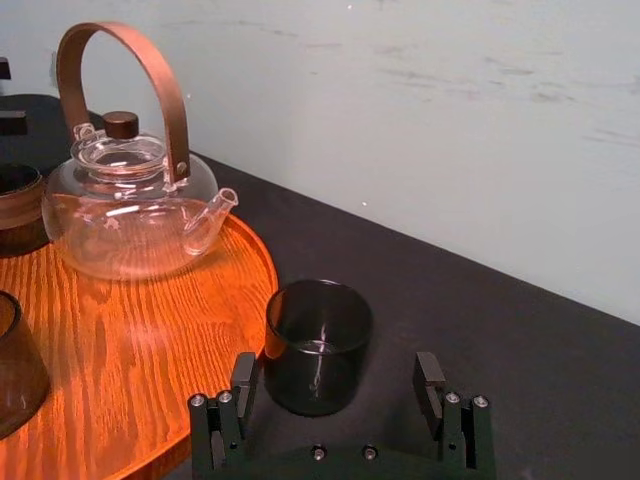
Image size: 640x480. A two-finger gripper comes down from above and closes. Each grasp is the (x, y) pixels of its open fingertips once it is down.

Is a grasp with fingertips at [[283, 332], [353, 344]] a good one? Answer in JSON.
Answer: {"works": false, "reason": "too_narrow"}

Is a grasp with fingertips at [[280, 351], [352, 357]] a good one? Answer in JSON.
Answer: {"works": false, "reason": "too_narrow"}

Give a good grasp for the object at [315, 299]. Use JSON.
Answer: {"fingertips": [[250, 337], [383, 355]]}

